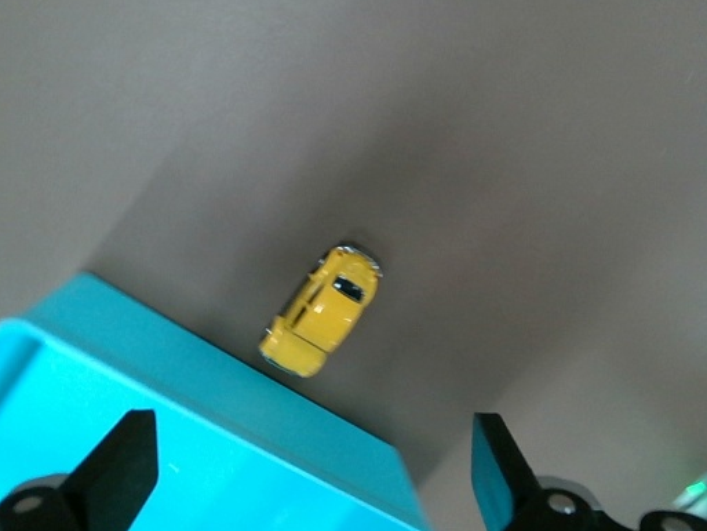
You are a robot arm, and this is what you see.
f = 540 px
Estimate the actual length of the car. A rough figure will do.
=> Roughly 11 cm.
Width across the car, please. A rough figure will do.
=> Roughly 5 cm.
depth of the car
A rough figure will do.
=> Roughly 38 cm.
